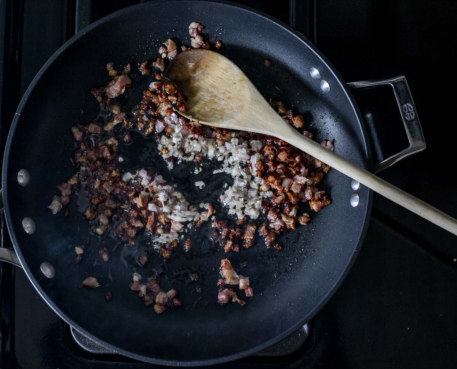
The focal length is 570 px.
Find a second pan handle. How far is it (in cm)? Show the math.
Location: (405, 114)
Opposite edges: (387, 78), (409, 155)
Span in the image = √((409 - 387)² + (155 - 78)²) = 80 px
Real span ≈ 6.9 cm
Distance = focal length · real span / span in the image = 570 · 6.9 / 80 = 49.2 cm
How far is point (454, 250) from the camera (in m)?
0.55
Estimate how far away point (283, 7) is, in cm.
56.1
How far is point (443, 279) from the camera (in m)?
0.55
